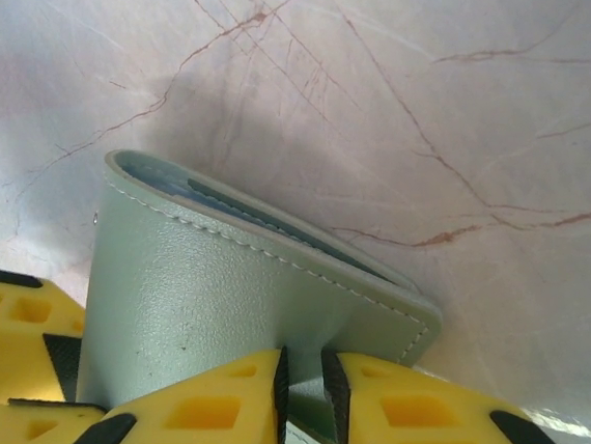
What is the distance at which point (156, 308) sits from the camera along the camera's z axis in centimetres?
9.0

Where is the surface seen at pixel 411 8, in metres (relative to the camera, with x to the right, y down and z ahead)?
(0.018, -0.033, 0.061)

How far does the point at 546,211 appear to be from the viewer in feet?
0.20

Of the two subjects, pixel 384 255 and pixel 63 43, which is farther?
pixel 63 43

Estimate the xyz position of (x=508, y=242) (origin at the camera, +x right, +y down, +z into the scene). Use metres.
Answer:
(0.036, 0.003, 0.068)

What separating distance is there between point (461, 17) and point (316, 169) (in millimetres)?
38

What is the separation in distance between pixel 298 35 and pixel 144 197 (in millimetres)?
43

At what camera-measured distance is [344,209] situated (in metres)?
0.08

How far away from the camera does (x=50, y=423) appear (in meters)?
0.09

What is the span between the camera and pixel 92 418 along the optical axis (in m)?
0.10

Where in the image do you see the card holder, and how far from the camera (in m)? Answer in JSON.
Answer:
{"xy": [216, 297], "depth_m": 0.086}

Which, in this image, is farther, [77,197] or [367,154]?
[77,197]

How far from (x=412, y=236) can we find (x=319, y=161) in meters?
0.02

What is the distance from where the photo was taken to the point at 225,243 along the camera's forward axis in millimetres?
80

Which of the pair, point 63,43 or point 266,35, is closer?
point 266,35

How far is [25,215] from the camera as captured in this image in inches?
7.29

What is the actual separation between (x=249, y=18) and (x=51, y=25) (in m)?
0.07

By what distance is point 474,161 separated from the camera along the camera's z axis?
6.5cm
